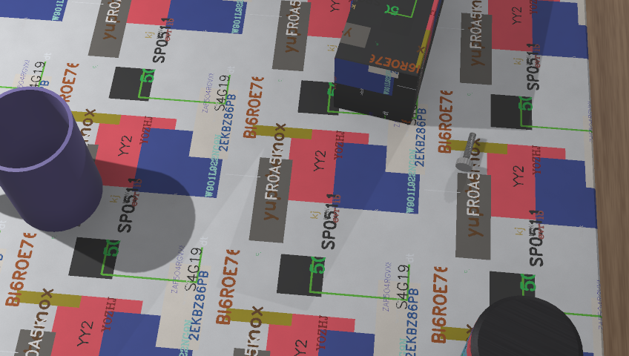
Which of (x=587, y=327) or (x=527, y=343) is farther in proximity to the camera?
(x=587, y=327)

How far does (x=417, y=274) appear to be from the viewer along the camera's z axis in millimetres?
754

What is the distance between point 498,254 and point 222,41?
0.32 m

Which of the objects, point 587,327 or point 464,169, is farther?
point 464,169

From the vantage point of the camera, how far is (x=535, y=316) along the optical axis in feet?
2.04

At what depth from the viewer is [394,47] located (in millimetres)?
763

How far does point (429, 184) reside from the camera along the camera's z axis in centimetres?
79.2

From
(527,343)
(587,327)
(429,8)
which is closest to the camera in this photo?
(527,343)

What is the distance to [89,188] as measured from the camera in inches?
29.73

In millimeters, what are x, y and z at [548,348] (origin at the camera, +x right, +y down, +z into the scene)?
(154, 112, 612)

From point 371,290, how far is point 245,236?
113 mm

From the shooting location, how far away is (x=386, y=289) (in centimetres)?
74.9

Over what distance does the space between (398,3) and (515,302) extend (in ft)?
0.94

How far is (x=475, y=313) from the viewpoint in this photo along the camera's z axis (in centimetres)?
73.9

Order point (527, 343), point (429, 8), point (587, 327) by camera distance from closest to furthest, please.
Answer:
point (527, 343)
point (587, 327)
point (429, 8)

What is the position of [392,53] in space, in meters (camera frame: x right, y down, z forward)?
(0.063, -0.102, 0.760)

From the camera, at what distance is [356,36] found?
0.77 meters

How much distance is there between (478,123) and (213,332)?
29.4cm

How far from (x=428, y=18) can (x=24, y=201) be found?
35.7 centimetres

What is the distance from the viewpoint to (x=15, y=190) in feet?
2.33

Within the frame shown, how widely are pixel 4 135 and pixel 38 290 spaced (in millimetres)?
127

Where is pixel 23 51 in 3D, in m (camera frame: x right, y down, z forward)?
(-0.268, -0.116, 0.858)
